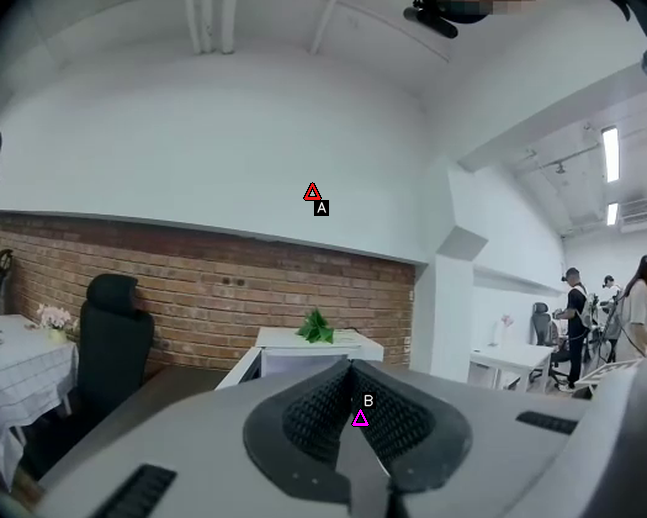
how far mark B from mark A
37 inches
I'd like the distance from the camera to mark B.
3 inches
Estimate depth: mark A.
36 inches
